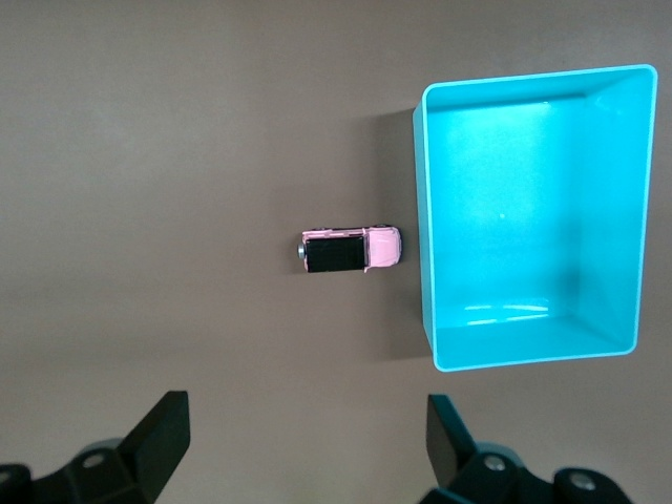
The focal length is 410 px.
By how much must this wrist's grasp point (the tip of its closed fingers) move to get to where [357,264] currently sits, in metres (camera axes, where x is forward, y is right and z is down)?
(0.340, 0.034, -0.047)

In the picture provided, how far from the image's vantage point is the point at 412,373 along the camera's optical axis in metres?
0.584

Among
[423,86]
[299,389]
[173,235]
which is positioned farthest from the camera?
[299,389]

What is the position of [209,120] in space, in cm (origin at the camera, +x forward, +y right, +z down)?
(50.5, -16.1, -16.7)

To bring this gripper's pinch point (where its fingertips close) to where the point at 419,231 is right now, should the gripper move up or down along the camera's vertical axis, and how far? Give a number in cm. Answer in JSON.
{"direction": "up", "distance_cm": 8.9}

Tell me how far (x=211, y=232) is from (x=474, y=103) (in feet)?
1.220

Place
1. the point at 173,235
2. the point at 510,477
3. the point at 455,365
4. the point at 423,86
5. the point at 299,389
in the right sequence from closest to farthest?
1. the point at 510,477
2. the point at 455,365
3. the point at 423,86
4. the point at 173,235
5. the point at 299,389

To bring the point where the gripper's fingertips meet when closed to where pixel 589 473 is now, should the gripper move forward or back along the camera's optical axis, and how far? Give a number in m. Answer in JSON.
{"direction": "back", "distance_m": 0.066}

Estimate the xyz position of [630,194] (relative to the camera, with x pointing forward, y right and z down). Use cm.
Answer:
(44.8, 32.5, -6.6)

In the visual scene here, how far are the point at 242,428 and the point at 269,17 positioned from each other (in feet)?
1.828

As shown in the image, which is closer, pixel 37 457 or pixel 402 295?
pixel 402 295

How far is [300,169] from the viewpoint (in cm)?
52.1

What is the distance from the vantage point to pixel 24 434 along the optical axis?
1.945 ft

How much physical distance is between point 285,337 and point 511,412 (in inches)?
13.94

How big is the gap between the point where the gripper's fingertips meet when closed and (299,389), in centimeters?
44.6

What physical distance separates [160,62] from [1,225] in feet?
0.985

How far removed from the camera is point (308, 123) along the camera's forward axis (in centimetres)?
50.9

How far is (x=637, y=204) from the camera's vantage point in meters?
0.441

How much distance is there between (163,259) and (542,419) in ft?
1.948

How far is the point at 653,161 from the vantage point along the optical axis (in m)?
0.524

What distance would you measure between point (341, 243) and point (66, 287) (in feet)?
1.250

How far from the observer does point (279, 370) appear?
0.579 metres

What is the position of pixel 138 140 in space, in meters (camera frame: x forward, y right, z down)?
(0.509, -0.253, -0.143)

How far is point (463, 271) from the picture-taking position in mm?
552

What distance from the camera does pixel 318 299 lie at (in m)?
0.559

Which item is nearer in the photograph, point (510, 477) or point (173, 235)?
point (510, 477)

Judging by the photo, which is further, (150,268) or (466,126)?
(150,268)
